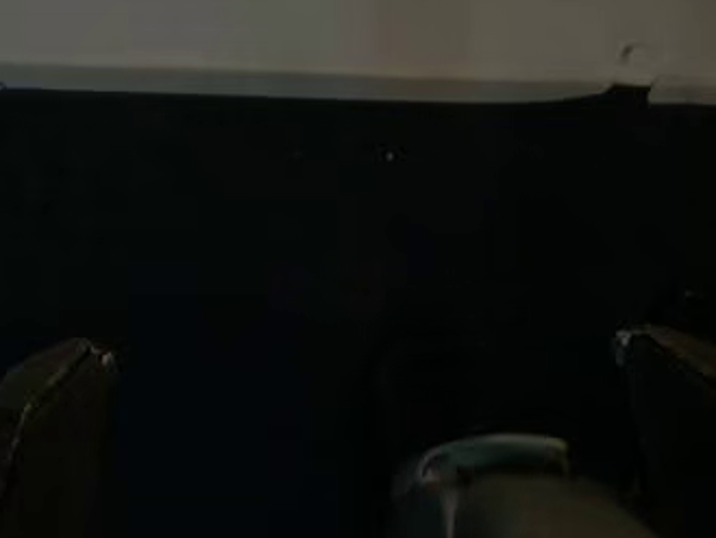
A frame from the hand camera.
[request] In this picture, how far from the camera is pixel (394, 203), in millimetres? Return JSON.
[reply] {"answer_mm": 666}
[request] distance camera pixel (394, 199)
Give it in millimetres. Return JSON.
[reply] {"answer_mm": 665}
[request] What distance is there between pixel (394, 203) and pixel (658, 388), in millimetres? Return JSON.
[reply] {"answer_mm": 564}
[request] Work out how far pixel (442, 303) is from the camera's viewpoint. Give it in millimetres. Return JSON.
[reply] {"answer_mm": 678}
